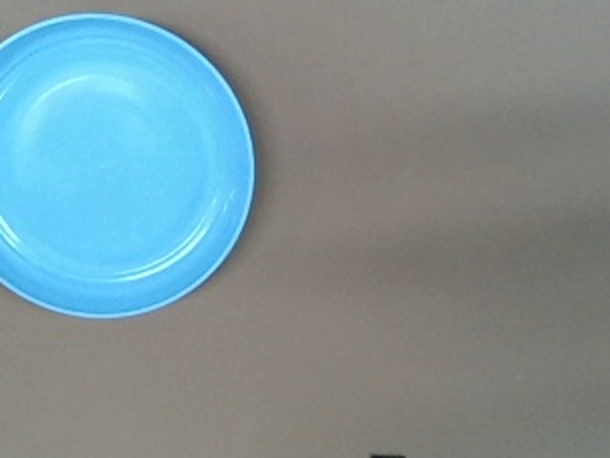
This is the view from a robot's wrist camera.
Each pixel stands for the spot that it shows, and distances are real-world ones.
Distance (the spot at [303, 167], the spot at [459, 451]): 25 cm
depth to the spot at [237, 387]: 56 cm
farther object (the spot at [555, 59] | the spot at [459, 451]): the spot at [459, 451]
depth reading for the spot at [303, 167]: 52 cm
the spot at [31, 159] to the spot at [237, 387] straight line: 22 cm
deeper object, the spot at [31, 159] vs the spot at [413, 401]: the spot at [413, 401]
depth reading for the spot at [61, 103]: 48 cm
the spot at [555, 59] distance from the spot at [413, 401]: 26 cm
